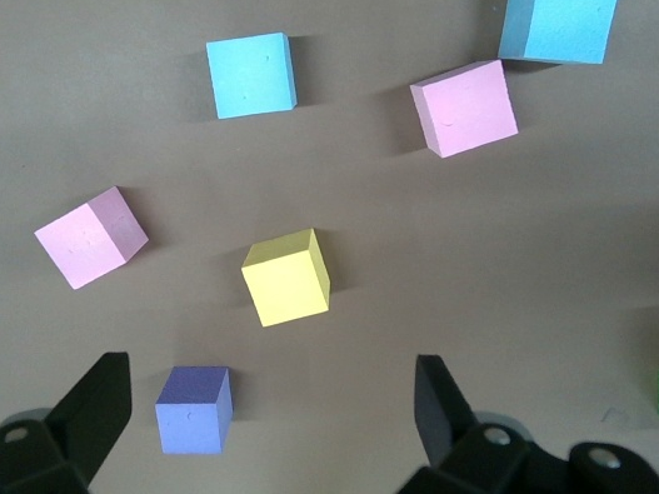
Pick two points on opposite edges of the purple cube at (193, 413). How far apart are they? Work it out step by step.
True size ≈ 8.4 cm
Edge pixels: (193, 367), (193, 454)
Size in pixels = 454 - 367 = 87 px
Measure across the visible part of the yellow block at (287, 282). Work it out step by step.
True size ≈ 7.7 cm
Edge pixels: (275, 239), (298, 318)
Size in pixels = sqrt((298 - 275)^2 + (318 - 239)^2) = 82 px
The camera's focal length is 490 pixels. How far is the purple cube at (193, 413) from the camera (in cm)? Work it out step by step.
Depth = focal length * true size / size in pixels = 490 * 8.4 / 87 = 47.3 cm
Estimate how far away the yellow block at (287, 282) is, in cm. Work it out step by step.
Depth = focal length * true size / size in pixels = 490 * 7.7 / 82 = 46.0 cm
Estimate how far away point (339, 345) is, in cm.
50.6
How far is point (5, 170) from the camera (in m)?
0.474
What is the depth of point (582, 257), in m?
0.467
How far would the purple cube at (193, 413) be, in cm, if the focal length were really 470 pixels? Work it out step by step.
Depth = focal length * true size / size in pixels = 470 * 8.4 / 87 = 45.4 cm
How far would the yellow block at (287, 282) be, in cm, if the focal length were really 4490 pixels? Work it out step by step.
Depth = focal length * true size / size in pixels = 4490 * 7.7 / 82 = 421.6 cm
